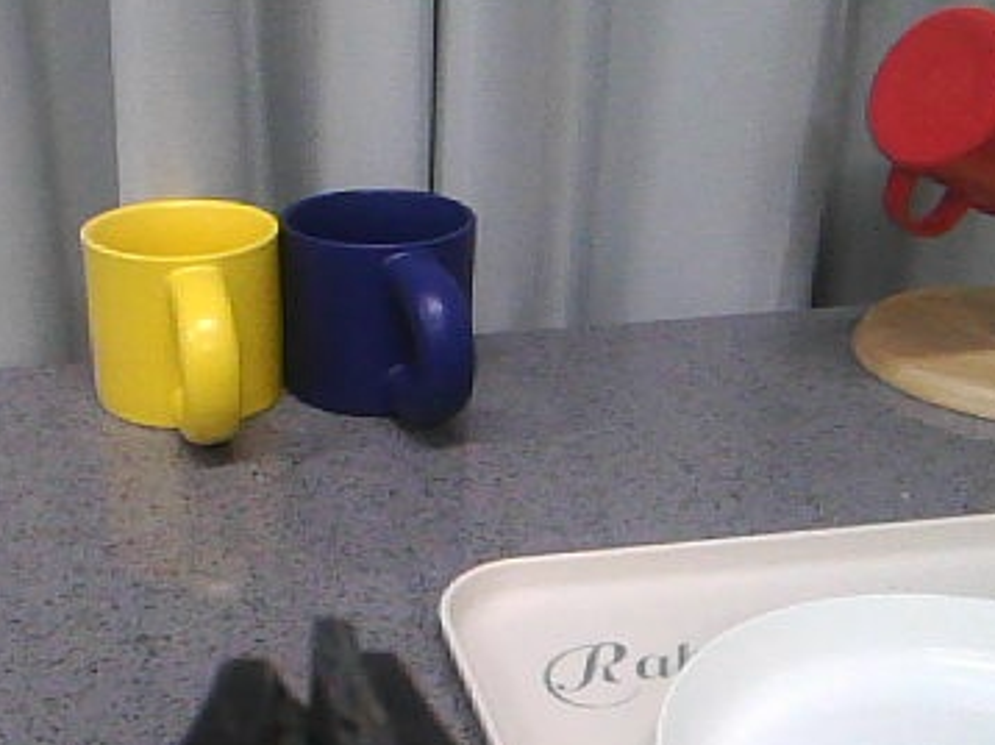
What does the yellow mug measure across in mm? 84 mm
For this image, determine the depth of the yellow mug. Measure in mm. The yellow mug sits about 566 mm away.
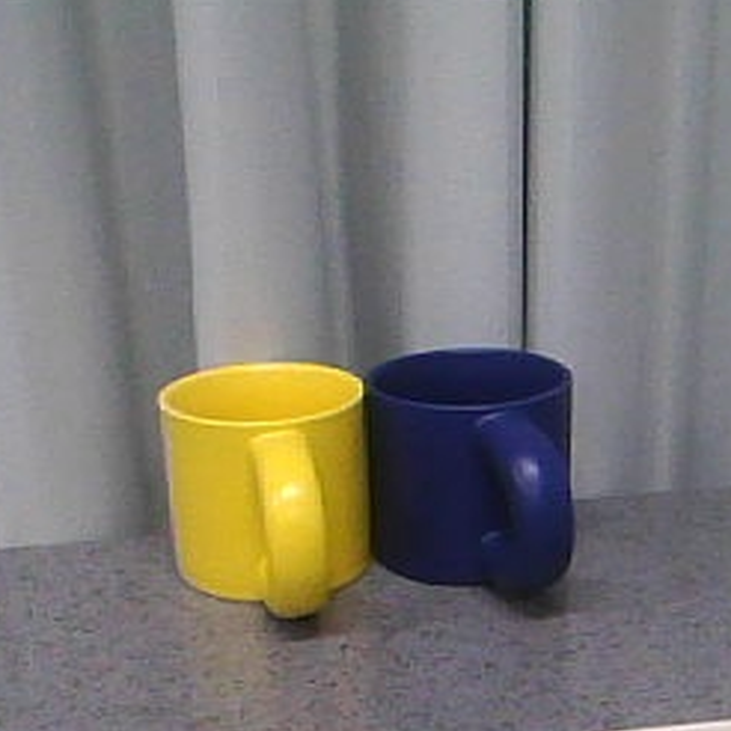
For this image, determine the depth of the yellow mug. Measure in mm. The yellow mug sits about 579 mm away.
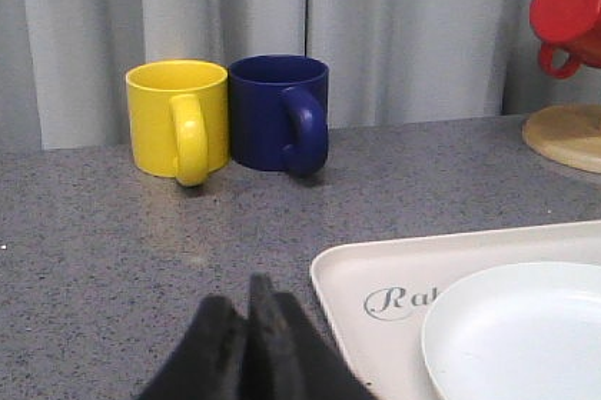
For this image, determine the depth of the yellow mug. Measure in mm. The yellow mug sits about 565 mm away.
